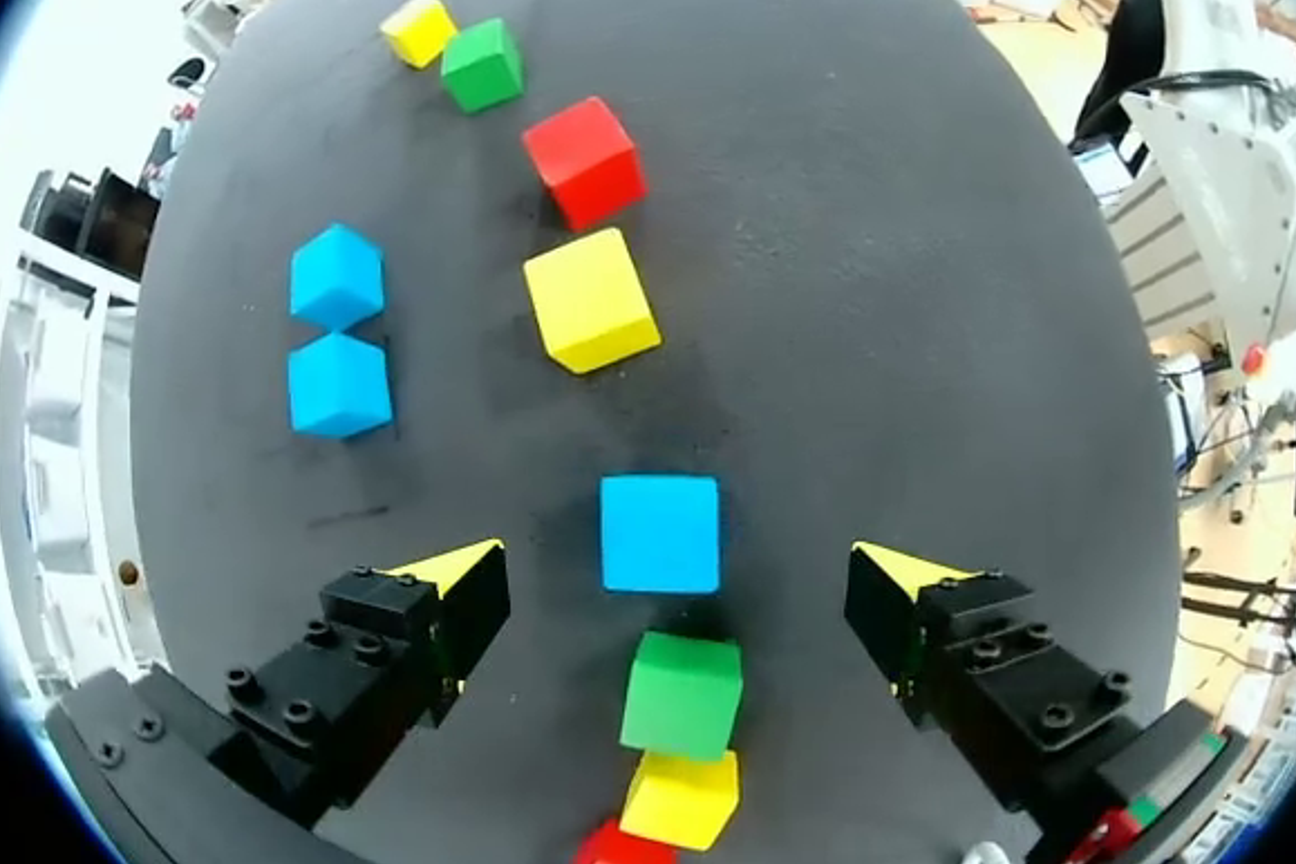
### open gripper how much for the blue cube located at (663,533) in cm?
3.1 cm.

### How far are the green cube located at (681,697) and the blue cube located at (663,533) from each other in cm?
4.9 cm.

